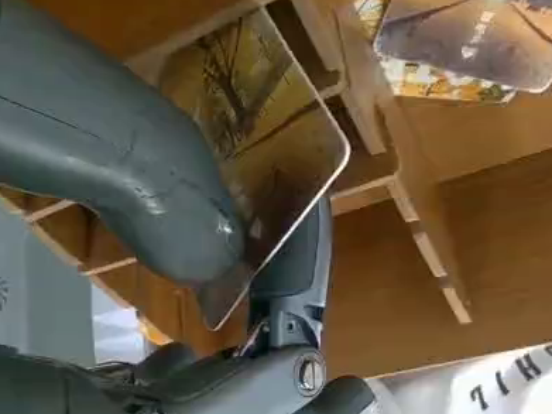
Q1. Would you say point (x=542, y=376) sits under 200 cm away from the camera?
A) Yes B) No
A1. A)

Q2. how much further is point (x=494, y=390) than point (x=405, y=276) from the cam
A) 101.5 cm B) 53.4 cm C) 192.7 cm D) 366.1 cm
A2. B)

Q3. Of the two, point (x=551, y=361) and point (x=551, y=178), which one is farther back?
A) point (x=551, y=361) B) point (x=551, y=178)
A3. A)

